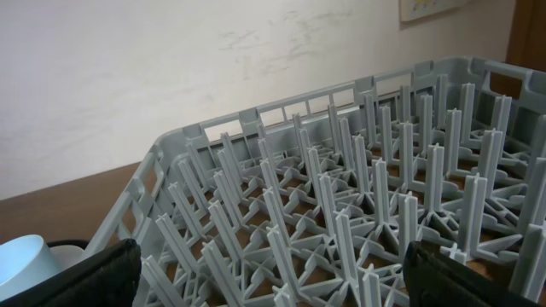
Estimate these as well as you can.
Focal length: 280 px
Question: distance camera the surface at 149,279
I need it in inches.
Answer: 8.8 inches

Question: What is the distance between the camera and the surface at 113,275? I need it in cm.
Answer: 7.9 centimeters

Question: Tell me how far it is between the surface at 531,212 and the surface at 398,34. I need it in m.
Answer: 0.437 meters

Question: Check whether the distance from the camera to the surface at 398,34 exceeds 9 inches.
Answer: yes

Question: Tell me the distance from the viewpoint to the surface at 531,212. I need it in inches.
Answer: 9.4 inches

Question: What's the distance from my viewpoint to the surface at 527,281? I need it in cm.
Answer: 19.3 centimeters

